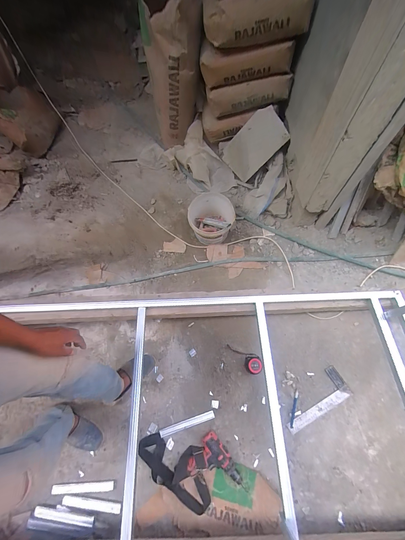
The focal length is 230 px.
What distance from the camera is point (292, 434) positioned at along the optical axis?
3.010 ft

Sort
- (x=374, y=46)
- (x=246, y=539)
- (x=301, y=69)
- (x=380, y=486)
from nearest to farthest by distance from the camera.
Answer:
(x=374, y=46)
(x=246, y=539)
(x=380, y=486)
(x=301, y=69)

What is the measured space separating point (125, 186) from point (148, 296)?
0.786 m

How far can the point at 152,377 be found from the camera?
103.4cm

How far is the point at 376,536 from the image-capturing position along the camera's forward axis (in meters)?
0.715

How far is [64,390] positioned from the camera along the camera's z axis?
2.236ft

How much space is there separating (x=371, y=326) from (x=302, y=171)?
0.777 meters

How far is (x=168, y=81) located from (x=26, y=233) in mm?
1095

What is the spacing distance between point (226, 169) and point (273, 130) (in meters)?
0.302

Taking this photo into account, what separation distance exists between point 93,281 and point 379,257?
4.938ft

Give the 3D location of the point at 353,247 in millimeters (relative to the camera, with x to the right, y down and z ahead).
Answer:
(778, -114, 1189)

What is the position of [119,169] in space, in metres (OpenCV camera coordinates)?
(-0.515, -0.622, 1.430)

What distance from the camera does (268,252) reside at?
118.4 centimetres

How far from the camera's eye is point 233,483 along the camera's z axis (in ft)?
2.812

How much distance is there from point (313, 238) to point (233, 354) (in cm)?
71.5

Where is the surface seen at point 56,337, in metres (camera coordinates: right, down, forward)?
(-0.354, 0.162, 0.557)

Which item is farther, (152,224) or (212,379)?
(152,224)

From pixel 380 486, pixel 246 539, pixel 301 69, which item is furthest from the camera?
pixel 301 69

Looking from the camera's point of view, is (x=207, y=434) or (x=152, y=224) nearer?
(x=207, y=434)

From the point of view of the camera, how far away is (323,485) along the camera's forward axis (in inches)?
33.08

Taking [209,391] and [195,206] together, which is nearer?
[209,391]

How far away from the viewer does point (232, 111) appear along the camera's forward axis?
1.241 m

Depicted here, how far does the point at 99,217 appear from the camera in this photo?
1.285 metres
